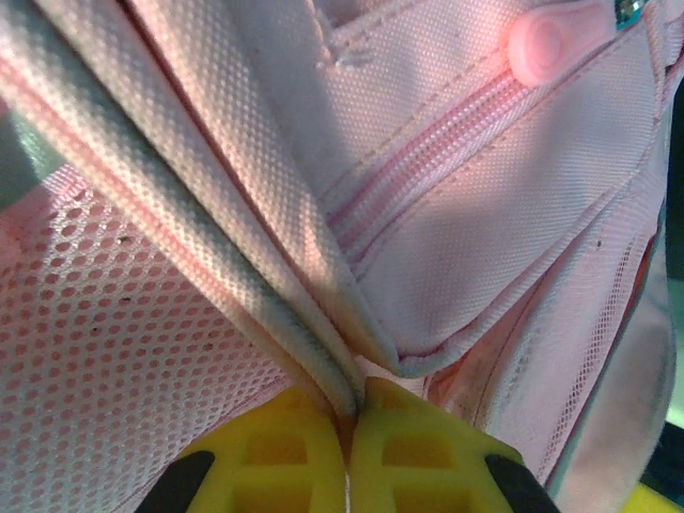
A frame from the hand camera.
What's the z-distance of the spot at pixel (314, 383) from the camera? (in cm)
approx. 7.8 cm
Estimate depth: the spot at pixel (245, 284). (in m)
approx. 0.066 m
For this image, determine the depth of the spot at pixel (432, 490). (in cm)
approx. 5.8 cm
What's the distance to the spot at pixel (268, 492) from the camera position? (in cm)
approx. 5.9 cm
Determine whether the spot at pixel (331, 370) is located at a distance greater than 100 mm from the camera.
no
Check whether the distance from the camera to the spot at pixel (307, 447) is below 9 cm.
yes
